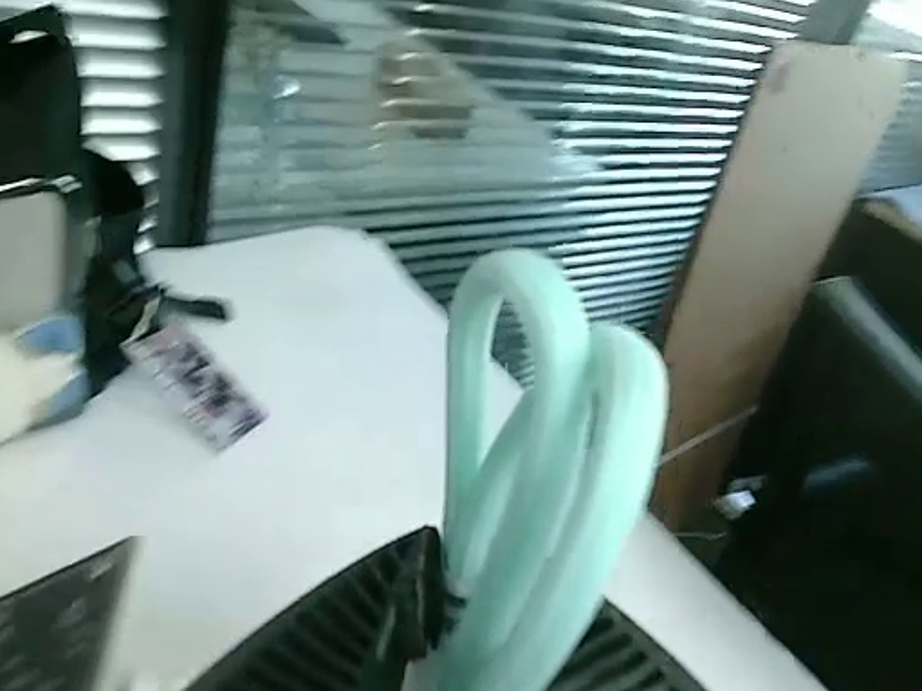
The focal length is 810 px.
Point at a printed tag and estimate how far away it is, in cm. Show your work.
Pixel: (206, 394)
Edges: (150, 336), (244, 434)
Apparent size = sqrt((244 - 150)**2 + (434 - 336)**2) = 136 px
Real size ~ 9.4 cm
Distance from the camera = focal length * real size / apparent size = 810 * 9.4 / 136 = 56.0 cm
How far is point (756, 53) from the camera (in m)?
1.079
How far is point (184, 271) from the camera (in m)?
0.717
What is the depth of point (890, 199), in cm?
135.9
